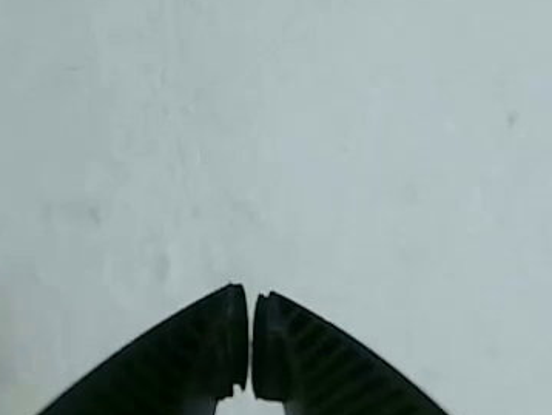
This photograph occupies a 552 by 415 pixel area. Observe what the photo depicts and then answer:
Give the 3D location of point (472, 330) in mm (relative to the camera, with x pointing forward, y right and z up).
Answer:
(277, 77, -49)

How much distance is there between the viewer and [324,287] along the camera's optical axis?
27.5 cm

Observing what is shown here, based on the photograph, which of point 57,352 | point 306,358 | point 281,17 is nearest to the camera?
point 306,358

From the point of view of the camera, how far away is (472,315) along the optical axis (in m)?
0.279

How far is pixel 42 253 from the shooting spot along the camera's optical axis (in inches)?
10.41

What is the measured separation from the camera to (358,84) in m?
0.309

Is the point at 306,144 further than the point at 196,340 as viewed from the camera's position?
Yes

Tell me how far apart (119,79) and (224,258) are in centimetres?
8.9

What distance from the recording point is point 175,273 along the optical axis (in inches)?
10.59

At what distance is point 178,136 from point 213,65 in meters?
0.038

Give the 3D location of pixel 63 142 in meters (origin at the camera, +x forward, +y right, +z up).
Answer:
(0.281, -0.085, 0.026)

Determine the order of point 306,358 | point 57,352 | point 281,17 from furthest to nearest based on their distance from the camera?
point 281,17, point 57,352, point 306,358

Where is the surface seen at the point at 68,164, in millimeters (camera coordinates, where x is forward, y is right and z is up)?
(278, -82, 17)

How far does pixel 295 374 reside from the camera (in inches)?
4.37

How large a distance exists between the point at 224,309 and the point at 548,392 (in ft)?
0.622

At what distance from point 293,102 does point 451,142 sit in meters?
0.071

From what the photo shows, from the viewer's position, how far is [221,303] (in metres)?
0.135

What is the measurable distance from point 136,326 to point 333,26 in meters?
0.159

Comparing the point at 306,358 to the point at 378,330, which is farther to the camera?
the point at 378,330

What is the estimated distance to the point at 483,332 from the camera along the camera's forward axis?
0.278 m

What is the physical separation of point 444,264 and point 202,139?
0.367 feet

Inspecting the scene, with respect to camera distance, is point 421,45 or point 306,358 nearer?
point 306,358

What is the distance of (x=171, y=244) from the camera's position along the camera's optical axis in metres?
0.273
